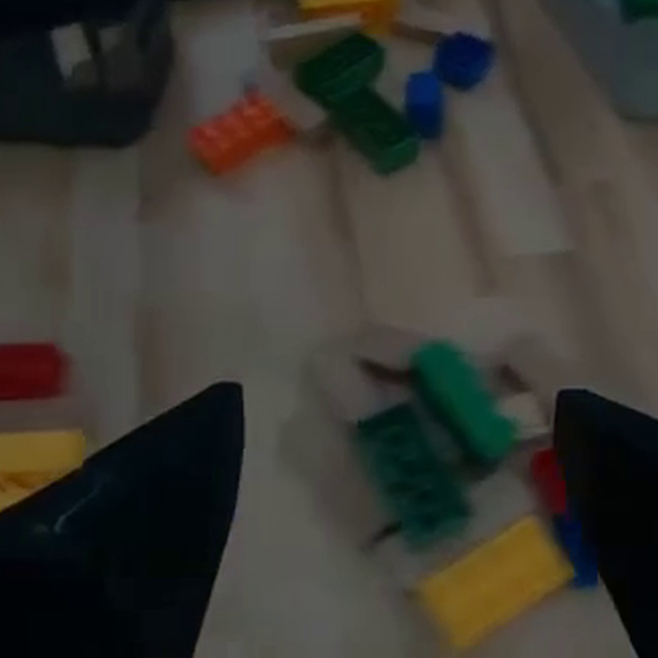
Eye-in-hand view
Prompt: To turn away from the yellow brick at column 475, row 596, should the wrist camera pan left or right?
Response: left

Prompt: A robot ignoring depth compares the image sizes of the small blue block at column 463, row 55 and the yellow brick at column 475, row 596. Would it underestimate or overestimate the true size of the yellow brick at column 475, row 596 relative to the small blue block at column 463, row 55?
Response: overestimate

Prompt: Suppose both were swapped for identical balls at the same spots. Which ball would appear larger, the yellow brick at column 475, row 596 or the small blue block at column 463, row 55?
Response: the yellow brick

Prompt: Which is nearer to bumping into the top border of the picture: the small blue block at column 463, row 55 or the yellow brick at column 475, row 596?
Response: the small blue block

